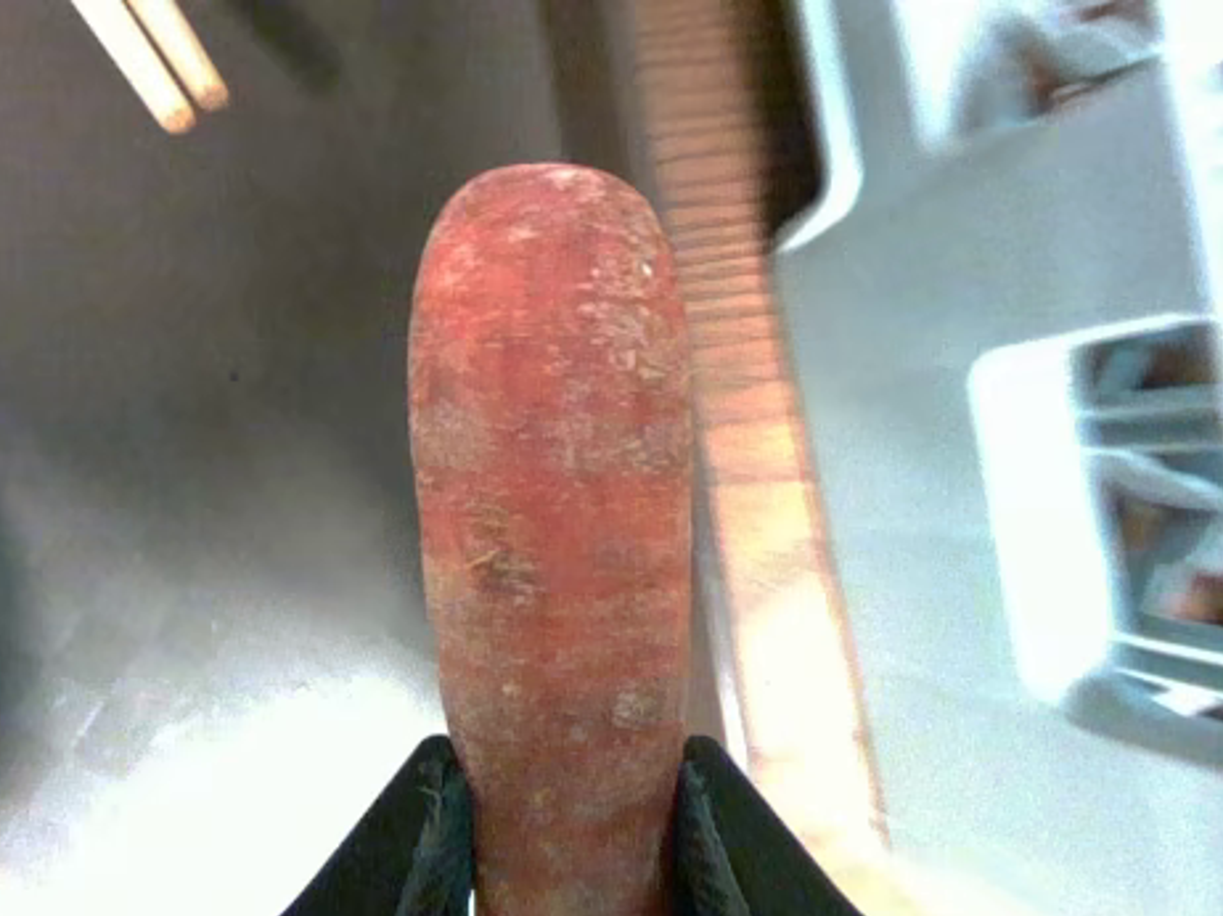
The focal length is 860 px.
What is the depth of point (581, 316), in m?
0.075
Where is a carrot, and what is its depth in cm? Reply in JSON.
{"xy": [546, 334], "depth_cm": 7.5}
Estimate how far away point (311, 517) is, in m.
0.174
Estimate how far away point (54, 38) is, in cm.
16.4
